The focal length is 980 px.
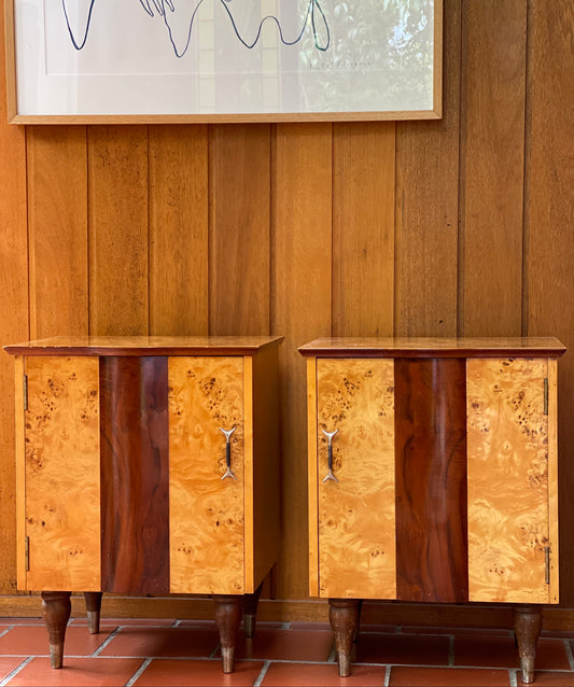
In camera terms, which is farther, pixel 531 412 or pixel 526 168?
pixel 526 168

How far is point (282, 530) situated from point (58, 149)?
123 centimetres

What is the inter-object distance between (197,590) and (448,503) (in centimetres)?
61

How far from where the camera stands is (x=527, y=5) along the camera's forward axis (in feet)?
8.34

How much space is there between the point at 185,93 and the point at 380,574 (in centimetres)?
136

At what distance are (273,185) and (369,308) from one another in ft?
1.40

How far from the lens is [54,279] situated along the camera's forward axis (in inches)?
108

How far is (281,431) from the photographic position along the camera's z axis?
106 inches

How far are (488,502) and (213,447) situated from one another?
629 millimetres

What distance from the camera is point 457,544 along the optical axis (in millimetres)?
2184

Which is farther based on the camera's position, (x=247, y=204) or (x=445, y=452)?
(x=247, y=204)

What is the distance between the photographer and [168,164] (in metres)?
2.69

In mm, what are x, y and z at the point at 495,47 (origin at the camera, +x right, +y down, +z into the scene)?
(547, -773, 2557)

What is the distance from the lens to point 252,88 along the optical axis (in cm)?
261

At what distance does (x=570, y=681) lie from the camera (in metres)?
2.23

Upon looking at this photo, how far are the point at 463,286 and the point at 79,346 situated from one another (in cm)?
103

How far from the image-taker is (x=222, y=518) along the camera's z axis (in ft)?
7.34

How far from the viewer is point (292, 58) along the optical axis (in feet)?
8.52

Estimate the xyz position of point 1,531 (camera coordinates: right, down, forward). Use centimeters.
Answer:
(-81, 53, 276)

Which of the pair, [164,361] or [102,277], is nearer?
[164,361]

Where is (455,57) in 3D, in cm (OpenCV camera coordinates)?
(44, -75, 257)
